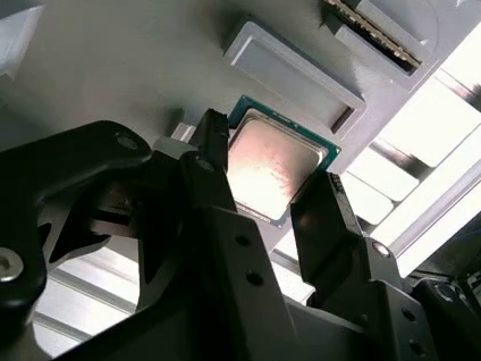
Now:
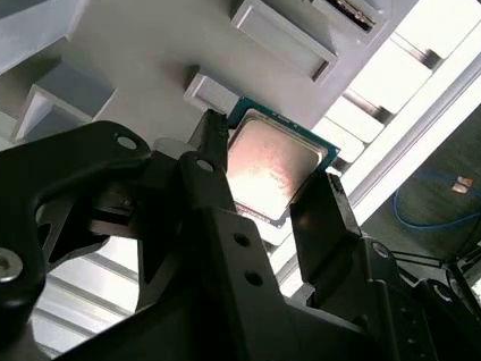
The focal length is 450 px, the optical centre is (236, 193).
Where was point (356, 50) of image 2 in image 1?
[389, 91]
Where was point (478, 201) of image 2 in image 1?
out of view
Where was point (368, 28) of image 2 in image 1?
[411, 69]
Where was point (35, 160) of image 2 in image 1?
on the gripper
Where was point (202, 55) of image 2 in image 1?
[187, 96]
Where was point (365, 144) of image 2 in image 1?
[395, 203]
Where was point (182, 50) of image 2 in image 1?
[160, 91]
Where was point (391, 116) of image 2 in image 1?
[429, 169]
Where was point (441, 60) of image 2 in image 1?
out of view
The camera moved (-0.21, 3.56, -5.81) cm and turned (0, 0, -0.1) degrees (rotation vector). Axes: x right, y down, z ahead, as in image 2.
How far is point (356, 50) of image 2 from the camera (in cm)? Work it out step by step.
Match in image 1: (389, 91)
Lens distortion: small
Without the rotation = (389, 91) rotated by (0, 0, 0.1) degrees = (389, 91)
Disparity in y = 91 - 50 = 41 px
Pixels from centre = 91 - 193 = -102 px
Depth = (focal length * move down - pixels from centre * move ahead) / disparity = (450 * 3.56 - (-102) * (-5.81)) / 41 = (1602 - 592.62) / 41 = 1009.38 / 41 = 24.6 cm
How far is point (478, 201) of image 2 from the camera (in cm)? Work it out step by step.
Match in image 1: out of view, so can't triangulate
Estimated depth ≈ 129.7 cm
